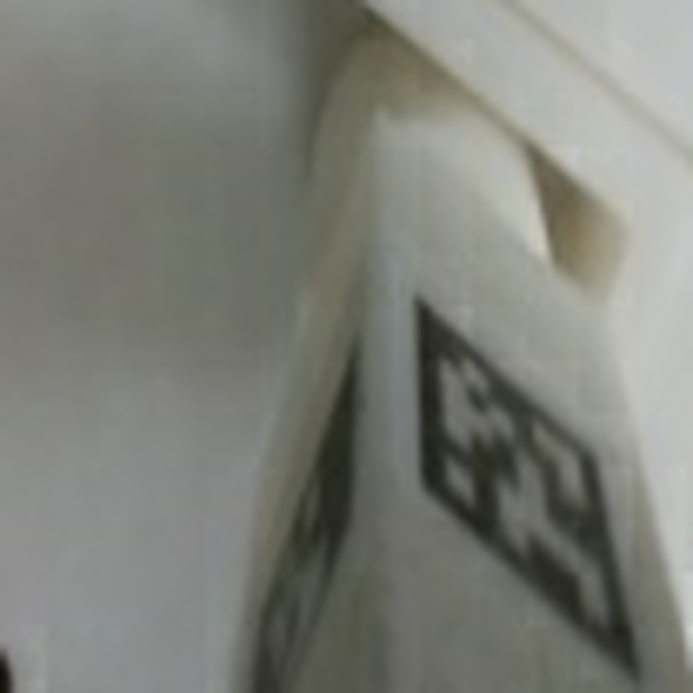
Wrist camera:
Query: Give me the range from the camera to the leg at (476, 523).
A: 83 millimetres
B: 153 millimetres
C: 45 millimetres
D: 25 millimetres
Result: A
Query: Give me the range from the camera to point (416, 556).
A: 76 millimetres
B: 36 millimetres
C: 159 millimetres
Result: A
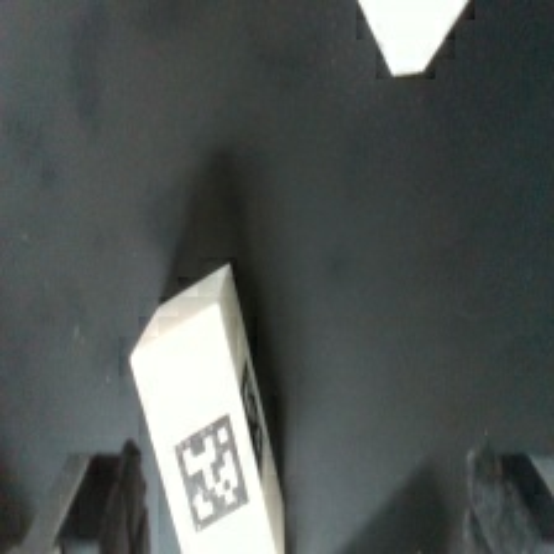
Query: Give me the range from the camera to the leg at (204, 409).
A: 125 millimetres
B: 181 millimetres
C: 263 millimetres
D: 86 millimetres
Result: A
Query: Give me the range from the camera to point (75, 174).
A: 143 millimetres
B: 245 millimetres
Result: A
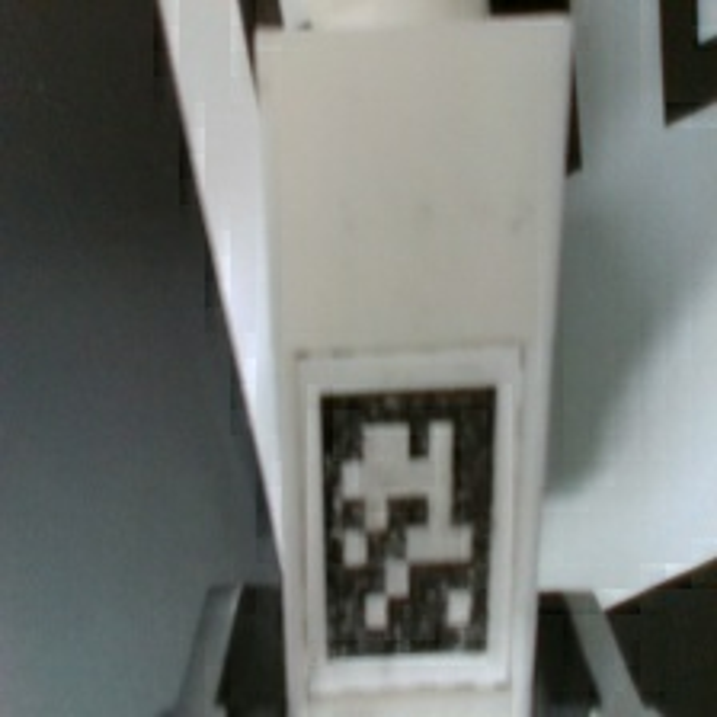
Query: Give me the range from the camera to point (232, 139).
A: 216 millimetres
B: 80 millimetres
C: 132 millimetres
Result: B
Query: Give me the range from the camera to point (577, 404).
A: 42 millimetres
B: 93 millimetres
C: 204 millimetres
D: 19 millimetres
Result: B
